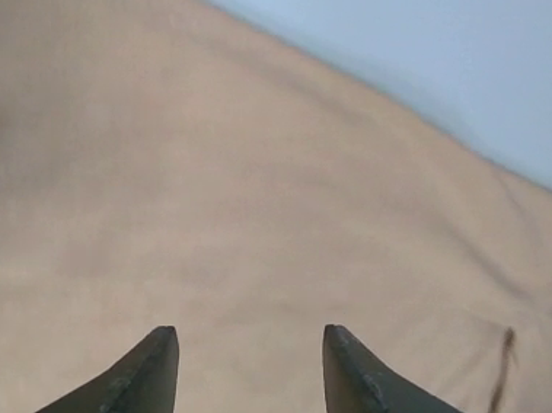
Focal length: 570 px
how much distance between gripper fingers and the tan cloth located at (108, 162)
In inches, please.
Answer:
The fingertips are 3.7 inches from the tan cloth.
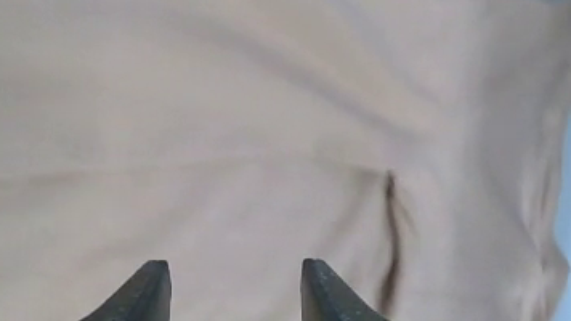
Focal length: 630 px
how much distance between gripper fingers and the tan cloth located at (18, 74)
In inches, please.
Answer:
The fingertips are 4.1 inches from the tan cloth.
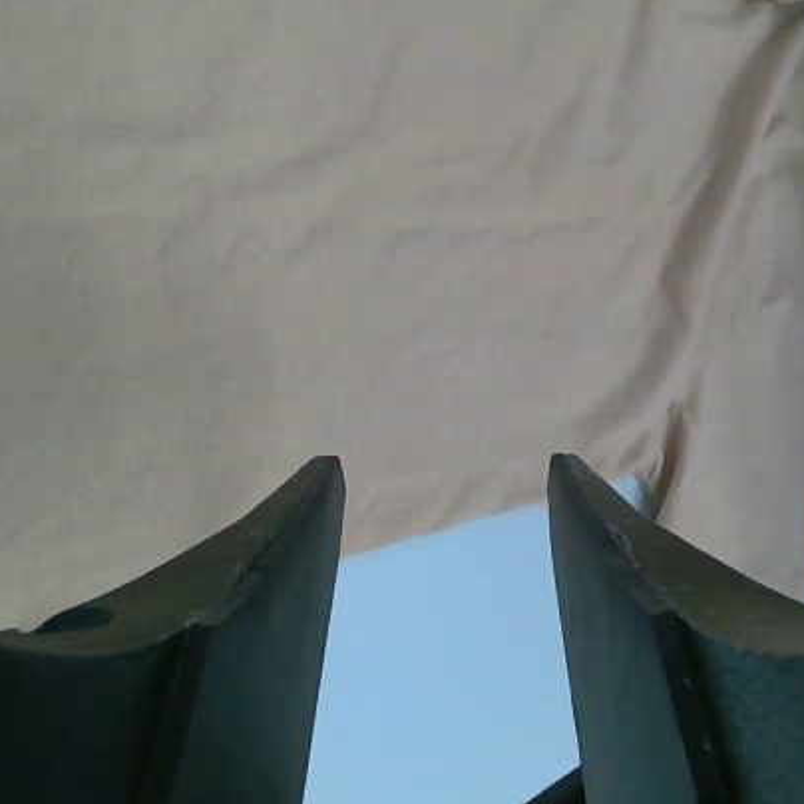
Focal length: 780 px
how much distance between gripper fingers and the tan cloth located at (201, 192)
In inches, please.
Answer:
The fingertips are 4.9 inches from the tan cloth.
